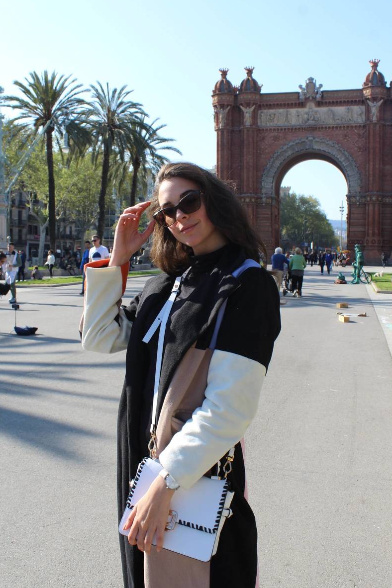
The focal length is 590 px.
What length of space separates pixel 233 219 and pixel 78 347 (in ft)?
28.0

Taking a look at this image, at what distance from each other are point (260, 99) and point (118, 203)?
16924mm

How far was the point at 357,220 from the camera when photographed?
171 ft

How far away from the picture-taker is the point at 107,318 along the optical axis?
223cm

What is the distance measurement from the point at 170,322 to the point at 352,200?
52.8 m

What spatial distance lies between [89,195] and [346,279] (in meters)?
34.8

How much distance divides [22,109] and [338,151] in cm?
2921

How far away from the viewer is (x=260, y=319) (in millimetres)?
1780

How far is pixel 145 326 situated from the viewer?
198 cm

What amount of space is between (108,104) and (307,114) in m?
23.0

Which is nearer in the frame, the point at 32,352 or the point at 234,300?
the point at 234,300

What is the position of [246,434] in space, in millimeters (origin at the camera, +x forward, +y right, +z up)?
(5707, 489, -1365)

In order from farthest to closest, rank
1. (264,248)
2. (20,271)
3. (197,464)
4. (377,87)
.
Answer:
1. (377,87)
2. (20,271)
3. (264,248)
4. (197,464)

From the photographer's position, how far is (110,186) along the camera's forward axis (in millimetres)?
53811

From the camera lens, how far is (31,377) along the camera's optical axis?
25.7 ft

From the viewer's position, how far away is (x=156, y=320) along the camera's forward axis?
6.41 feet

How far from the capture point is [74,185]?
5959 centimetres

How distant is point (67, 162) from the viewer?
3381 cm

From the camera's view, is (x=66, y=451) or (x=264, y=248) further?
(x=66, y=451)

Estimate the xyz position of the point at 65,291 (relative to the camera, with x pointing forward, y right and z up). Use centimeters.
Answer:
(2388, -531, 12)

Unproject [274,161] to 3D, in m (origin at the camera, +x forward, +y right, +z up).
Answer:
(53.06, 7.09, 11.95)

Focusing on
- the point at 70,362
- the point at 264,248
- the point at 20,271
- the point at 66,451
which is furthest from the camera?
the point at 20,271

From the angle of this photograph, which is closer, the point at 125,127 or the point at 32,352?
the point at 32,352
